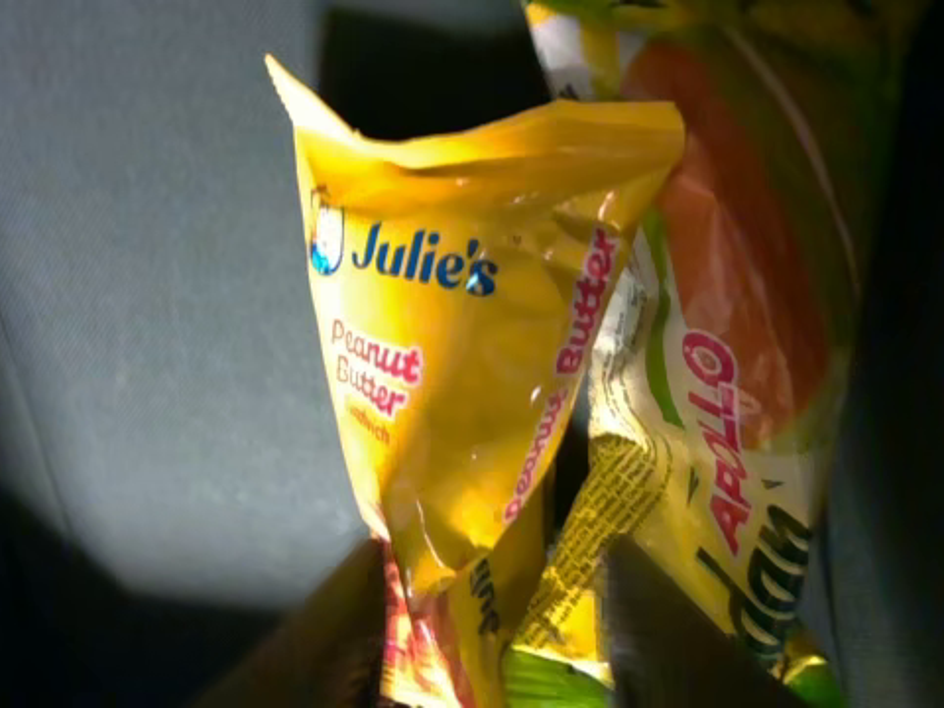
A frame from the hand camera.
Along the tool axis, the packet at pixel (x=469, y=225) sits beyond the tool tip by 1 cm.
